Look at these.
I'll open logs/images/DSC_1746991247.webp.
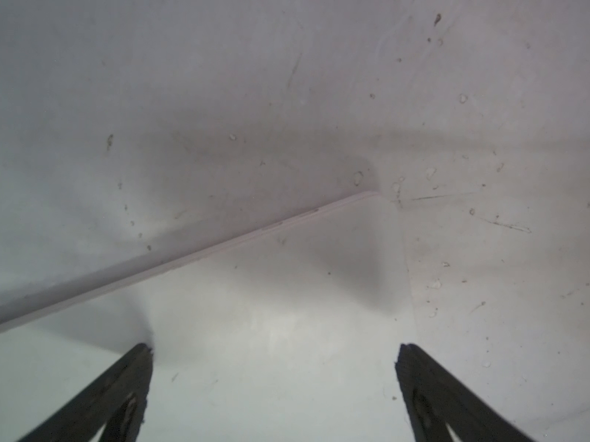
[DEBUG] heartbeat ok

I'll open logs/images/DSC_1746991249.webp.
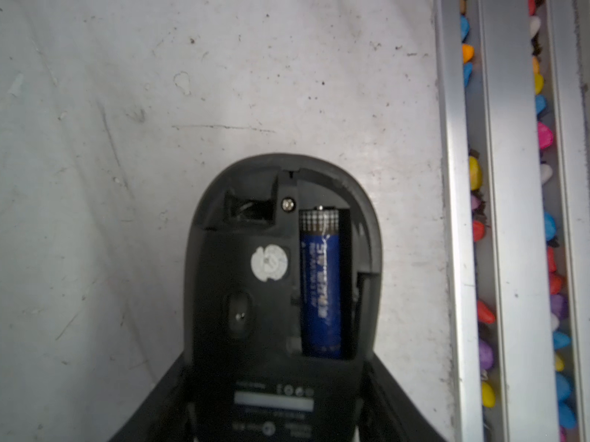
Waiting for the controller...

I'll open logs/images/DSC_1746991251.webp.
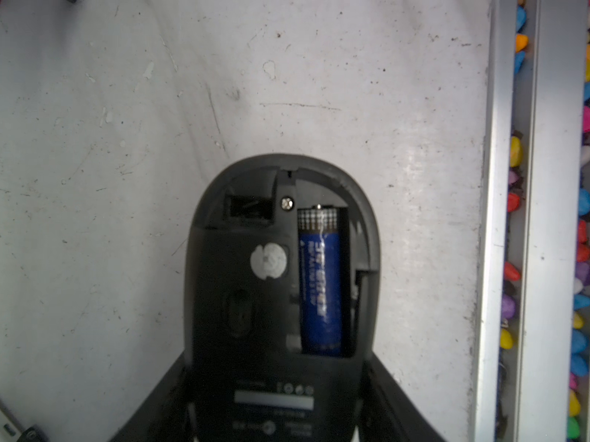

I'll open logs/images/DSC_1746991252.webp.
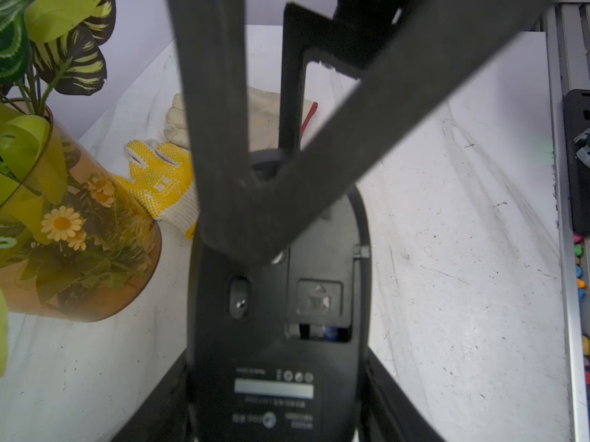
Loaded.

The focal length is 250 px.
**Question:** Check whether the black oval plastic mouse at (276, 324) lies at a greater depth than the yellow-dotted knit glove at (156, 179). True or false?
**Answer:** False

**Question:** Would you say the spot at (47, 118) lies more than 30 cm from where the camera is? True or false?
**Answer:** False

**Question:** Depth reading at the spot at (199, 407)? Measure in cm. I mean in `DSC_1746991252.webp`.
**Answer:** The camera sees the spot at (199, 407) at a depth of 7 cm.

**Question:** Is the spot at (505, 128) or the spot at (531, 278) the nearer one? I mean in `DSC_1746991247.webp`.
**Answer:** Of the spot at (505, 128) and the spot at (531, 278), the camera is closer to the spot at (505, 128).

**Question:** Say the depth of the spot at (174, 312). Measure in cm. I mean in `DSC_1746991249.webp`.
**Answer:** The z-distance from the camera to the spot at (174, 312) is 10 cm.

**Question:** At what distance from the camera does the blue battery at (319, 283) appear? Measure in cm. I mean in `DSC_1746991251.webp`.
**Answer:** Seen from the camera, the blue battery at (319, 283) lies at a depth of 7 cm.

